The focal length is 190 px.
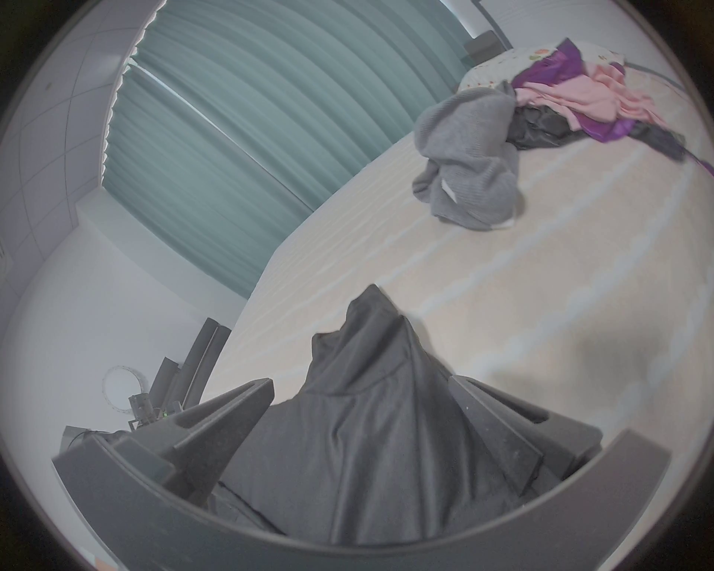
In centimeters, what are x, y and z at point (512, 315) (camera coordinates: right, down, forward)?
(12.3, 2.4, 12.6)

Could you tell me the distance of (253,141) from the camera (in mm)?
1083

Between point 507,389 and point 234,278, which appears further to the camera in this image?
point 234,278

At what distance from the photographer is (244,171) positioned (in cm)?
125.6

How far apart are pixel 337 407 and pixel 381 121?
1.453 meters

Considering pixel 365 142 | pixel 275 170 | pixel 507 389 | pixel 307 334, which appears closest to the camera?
pixel 507 389

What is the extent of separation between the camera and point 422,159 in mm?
446

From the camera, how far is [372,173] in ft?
2.386

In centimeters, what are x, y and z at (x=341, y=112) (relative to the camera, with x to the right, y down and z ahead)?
(-9.7, -110.2, 97.2)

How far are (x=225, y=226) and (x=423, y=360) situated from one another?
212.3cm

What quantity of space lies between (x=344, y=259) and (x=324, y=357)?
22.0 cm

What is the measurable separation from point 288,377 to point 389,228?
0.314 metres

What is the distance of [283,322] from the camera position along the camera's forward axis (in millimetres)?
437

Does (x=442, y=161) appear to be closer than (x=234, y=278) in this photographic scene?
Yes

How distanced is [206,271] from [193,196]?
3.355 feet

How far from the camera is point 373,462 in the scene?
4.84 inches

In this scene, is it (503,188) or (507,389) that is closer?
(507,389)

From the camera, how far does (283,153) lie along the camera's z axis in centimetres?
116.2

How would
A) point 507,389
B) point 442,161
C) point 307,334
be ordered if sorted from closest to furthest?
point 507,389 < point 442,161 < point 307,334

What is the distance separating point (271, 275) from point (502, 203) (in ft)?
3.112

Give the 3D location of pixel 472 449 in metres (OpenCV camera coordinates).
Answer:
(0.074, 0.104, 0.088)

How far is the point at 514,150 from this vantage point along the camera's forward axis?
19.7cm

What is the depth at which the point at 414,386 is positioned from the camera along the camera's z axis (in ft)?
0.451
